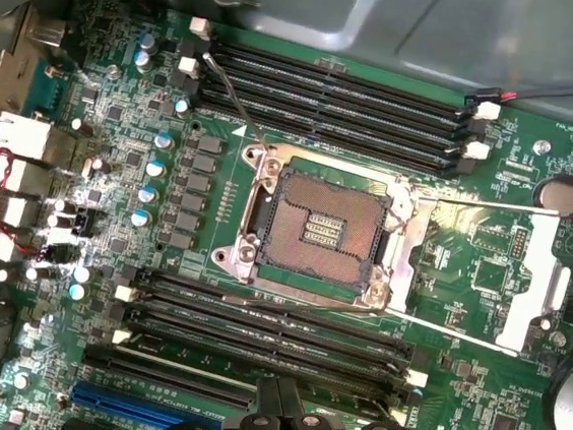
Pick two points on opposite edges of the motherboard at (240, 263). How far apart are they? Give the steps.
Actual size ≈ 24.3 cm
Endpoints: (33, 238), (562, 302)
Size in the image = sqrt((562 - 33)^2 + (302 - 238)^2) = 533 px
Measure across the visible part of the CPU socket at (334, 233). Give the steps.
Actual size ≈ 8.6 cm
Endpoints: (245, 207), (409, 255)
Size in the image = sqrt((409 - 245)^2 + (255 - 207)^2) = 171 px
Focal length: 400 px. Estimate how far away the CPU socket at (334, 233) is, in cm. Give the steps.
Distance from the camera = focal length * actual size / size in the image = 400 * 8.6 / 171 = 20.1 cm
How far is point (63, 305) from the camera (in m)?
0.21
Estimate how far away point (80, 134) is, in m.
0.21
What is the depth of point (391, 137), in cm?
20.6
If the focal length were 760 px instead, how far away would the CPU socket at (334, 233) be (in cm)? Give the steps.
Distance from the camera = focal length * actual size / size in the image = 760 * 8.6 / 171 = 38.2 cm
